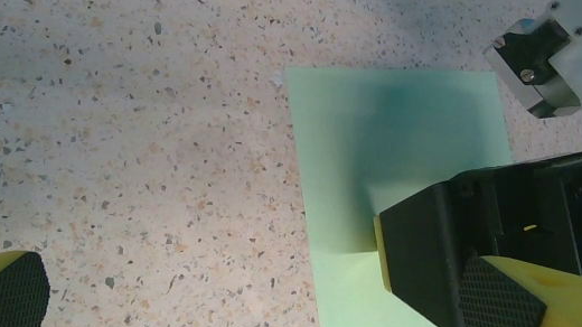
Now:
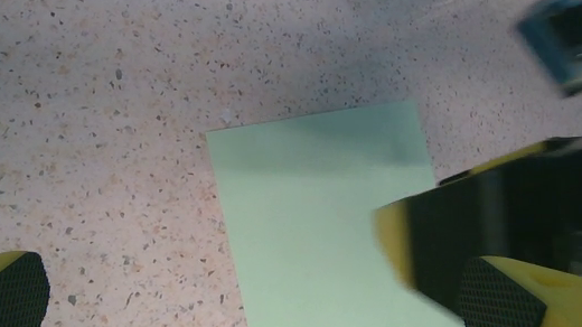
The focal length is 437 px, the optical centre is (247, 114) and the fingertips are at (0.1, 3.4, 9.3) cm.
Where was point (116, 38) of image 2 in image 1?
out of view
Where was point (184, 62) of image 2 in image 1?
[230, 16]
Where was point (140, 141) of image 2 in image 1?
[182, 105]
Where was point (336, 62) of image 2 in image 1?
[394, 21]
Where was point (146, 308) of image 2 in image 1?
[190, 292]
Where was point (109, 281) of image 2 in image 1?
[150, 262]
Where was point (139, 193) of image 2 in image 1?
[182, 163]
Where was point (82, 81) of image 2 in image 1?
[117, 35]
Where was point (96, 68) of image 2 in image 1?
[133, 21]
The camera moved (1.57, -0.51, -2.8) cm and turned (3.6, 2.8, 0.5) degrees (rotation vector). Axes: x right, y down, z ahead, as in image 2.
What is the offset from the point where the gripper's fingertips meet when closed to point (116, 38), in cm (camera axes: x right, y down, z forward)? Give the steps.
Match in image 1: out of view, so can't triangulate
Depth ~ 22.3 cm
Right of the camera = (x - centre x) * depth / focal length = (116 - 247) * 22.3 / 437 = -6.7 cm
Down from the camera = (y - centre y) * depth / focal length = (38 - 114) * 22.3 / 437 = -3.9 cm
From the fingertips = (right, down, depth) - fingertips = (-6.7, -3.9, 22.3) - (0.1, 3.4, 9.3) = (-6.8, -7.3, 13.0) cm
Would the fingertips close on that exact spot? no
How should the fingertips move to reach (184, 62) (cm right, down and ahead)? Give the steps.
Match in image 1: (230, 16)
Lens distortion: small
Without the rotation = (230, 16) rotated by (-3.6, -2.8, -0.5) degrees = (208, 44)
Shift in x = 208 - 184 = 24 px
Pixels from centre = 208 - 247 = -39 px
Depth = (focal length * move right - pixels from centre * move ahead) / shift = (437 * 1.57 - (-39) * (-2.8)) / 24 = (686.09 - 109.2) / 24 = 576.89 / 24 = 24.0 cm
Right of the camera = (x - centre x) * depth / focal length = (184 - 247) * 24.0 / 437 = -3.5 cm
Down from the camera = (y - centre y) * depth / focal length = (62 - 114) * 24.0 / 437 = -2.9 cm
From the fingertips = (right, down, depth) - fingertips = (-3.5, -2.9, 24.0) - (0.1, 3.4, 9.3) = (-3.6, -6.3, 14.7) cm
Would the fingertips close on that exact spot? no
